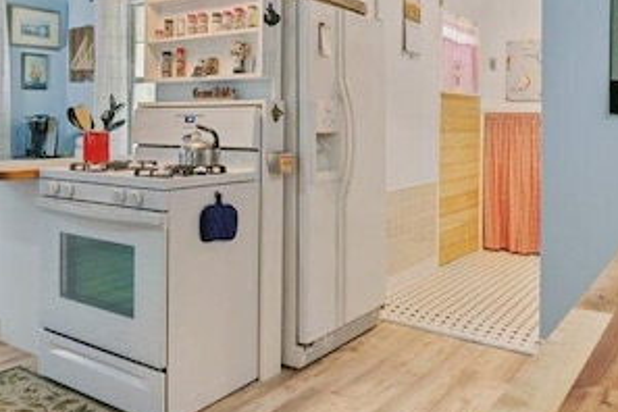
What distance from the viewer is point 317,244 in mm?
3006

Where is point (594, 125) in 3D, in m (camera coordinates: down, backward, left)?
(-0.41, -3.17, -1.36)

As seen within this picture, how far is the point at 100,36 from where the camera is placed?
4753 millimetres

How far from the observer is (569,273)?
331 centimetres

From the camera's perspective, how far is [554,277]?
11.0 ft

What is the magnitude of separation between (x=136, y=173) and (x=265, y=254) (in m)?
0.71

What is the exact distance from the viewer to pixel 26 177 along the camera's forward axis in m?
2.46

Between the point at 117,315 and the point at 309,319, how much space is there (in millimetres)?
949

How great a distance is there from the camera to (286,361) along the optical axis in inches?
119

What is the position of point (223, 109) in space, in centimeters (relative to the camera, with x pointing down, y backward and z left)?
(-45, -279, 40)

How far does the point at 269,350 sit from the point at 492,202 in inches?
137

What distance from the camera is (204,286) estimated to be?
244cm

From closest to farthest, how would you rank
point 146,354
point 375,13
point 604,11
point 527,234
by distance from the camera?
point 146,354 → point 604,11 → point 375,13 → point 527,234

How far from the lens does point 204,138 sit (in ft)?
8.61

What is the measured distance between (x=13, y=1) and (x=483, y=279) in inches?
168

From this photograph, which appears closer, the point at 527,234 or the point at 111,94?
the point at 111,94

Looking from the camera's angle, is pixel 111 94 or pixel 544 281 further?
pixel 111 94

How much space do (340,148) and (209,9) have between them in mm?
956

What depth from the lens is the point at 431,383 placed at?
294cm

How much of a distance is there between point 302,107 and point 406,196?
1.83 meters

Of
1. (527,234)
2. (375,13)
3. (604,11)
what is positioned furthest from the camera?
(527,234)

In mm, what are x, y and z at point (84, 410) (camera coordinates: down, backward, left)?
(800, -2487, 900)
